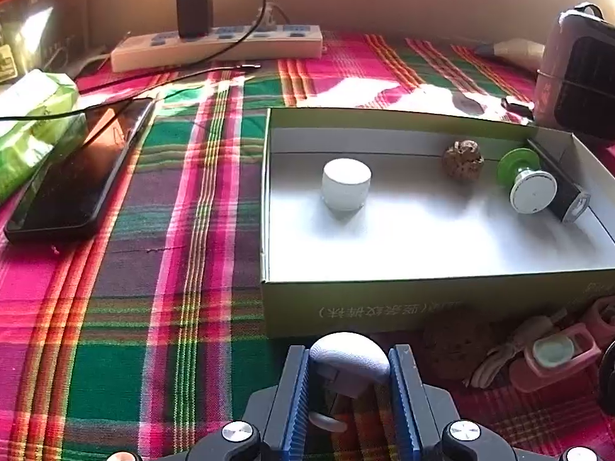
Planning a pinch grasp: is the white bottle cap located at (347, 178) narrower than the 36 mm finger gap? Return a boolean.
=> True
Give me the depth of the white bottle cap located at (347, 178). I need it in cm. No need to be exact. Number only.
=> 21
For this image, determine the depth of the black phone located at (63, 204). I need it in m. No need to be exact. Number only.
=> 0.19
